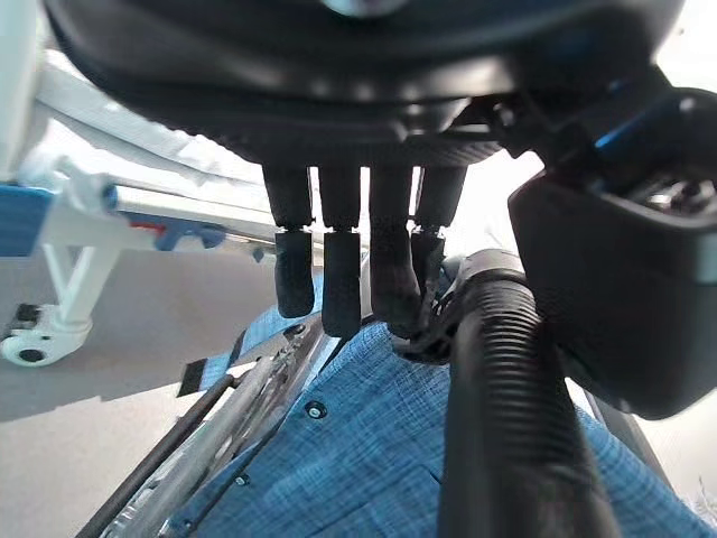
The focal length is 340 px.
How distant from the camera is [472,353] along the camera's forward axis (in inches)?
2.58

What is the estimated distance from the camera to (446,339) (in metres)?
0.099

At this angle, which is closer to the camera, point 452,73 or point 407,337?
point 452,73

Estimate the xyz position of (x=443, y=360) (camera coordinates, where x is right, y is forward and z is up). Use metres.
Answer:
(0.022, 0.107, -0.025)

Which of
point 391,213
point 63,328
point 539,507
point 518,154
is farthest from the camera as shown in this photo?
point 63,328

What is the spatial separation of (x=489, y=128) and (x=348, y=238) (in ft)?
0.219

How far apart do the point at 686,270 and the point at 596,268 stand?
1.3 centimetres

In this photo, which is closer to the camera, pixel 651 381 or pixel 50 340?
pixel 651 381

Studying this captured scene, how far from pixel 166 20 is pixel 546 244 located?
2.83 inches

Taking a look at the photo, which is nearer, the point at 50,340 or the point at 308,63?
the point at 308,63

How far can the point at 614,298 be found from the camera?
0.200ft

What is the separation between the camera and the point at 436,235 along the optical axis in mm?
125

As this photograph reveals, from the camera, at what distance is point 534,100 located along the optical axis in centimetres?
6.5

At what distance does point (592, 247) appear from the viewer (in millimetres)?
61

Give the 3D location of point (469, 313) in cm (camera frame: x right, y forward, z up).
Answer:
(2.3, 8.2, -0.8)

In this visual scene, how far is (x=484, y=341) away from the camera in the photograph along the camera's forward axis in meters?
0.068

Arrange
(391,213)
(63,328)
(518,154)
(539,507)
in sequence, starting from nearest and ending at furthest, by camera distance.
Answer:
(539,507) → (518,154) → (391,213) → (63,328)

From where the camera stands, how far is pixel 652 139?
59 mm

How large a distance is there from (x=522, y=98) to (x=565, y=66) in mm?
13

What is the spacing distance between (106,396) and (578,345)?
806 mm

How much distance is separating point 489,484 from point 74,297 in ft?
2.025

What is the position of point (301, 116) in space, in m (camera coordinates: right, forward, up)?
(-0.012, 0.057, 0.028)

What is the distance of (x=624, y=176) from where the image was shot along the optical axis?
0.202 ft
